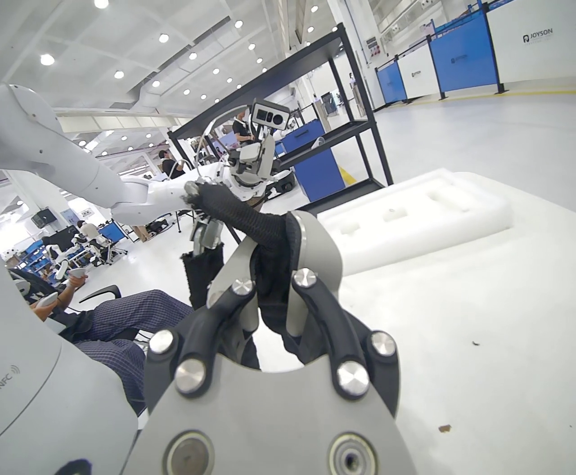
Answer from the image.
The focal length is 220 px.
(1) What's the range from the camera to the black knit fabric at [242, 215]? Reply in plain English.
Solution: The depth is 10.7 cm.
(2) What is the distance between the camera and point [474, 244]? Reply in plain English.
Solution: I'd estimate 31.1 cm.
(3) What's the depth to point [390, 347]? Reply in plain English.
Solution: Maybe 6.7 cm.
